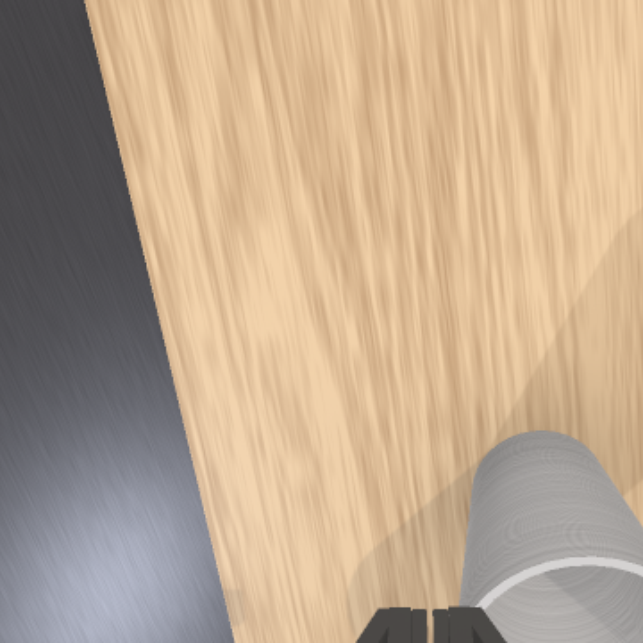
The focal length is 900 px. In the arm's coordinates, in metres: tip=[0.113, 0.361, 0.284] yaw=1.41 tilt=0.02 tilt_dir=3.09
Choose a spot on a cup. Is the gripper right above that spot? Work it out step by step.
Cup: at (563, 524)
Spot straight below the gripper: (423, 231)
Error right in the image ≈ 0.042 m
Error up in the image ≈ -0.074 m
Image right, in the arm's axes = (cos(yaw), sin(yaw)) = (cos(1.41), sin(1.41)) = (0.160, 0.987)
Image up, in the arm's axes = (-sin(yaw), cos(yaw)) = (-0.987, 0.160)
Move = error right · image right + error up · image up = 0.042 · (0.160, 0.987) + (-0.074) · (-0.987, 0.160) = (0.080, 0.030) m
Goal = tip + move = (0.113, 0.361) + (0.080, 0.030) = (0.193, 0.391) m
Distance to move = √(0.080² + 0.030²) = 0.085 m
Lined up (within 0.02 m)? 0.085 ≥ 0.02, so no
